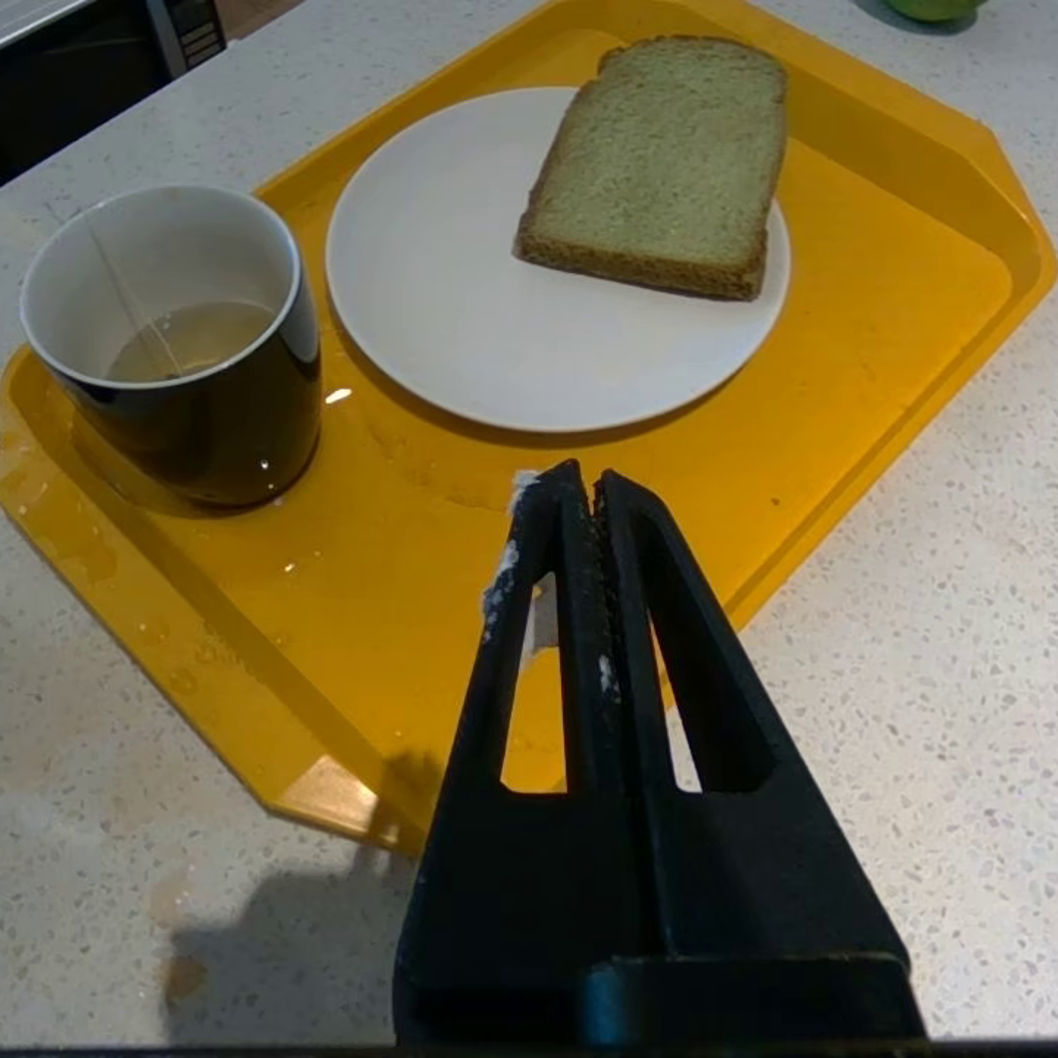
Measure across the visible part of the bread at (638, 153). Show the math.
Real span ≈ 10.2 cm
Edges: (554, 138), (779, 180)
Span in the image = √((779 - 554)² + (180 - 138)²) = 229 px
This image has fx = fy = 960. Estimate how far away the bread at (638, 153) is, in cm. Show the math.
Distance from the camera = focal length · real span / span in the image = 960 · 10.2 / 229 = 42.8 cm
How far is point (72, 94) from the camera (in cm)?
156.5
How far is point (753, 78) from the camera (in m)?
0.438
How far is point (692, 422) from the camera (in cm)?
39.5
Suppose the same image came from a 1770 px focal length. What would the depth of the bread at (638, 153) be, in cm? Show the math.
Distance from the camera = focal length · real span / span in the image = 1770 · 10.2 / 229 = 78.8 cm
